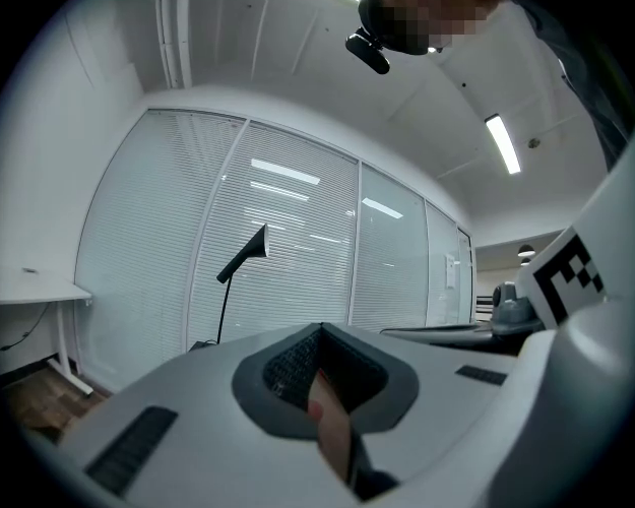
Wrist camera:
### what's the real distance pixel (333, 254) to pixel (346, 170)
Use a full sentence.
From pixel (333, 254) to pixel (346, 170) it is 0.8 metres.

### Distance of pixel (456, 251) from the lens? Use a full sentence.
The estimated depth of pixel (456, 251) from the camera is 2.0 metres.

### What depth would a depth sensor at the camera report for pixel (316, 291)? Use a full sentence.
The range from the camera to pixel (316, 291) is 1.0 metres.

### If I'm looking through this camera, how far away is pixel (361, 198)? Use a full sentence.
The depth at pixel (361, 198) is 1.3 metres.

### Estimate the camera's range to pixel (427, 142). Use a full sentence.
In this image, the depth of pixel (427, 142) is roughly 1.9 metres.

